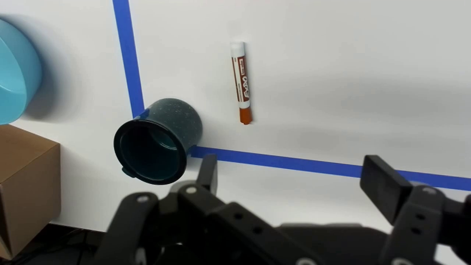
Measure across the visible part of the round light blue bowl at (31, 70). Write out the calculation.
Real span ≈ 12.6 cm
Opposite edges: (20, 31), (20, 116)
Span in pixels = 116 - 31 = 85 px
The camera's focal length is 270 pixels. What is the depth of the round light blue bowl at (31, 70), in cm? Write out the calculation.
Distance = focal length · real span / span in pixels = 270 · 12.6 / 85 = 40.0 cm
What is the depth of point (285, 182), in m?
0.466
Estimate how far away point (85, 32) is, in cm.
39.6
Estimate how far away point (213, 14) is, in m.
0.351
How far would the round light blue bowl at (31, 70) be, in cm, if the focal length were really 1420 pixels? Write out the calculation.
Distance = focal length · real span / span in pixels = 1420 · 12.6 / 85 = 210.5 cm
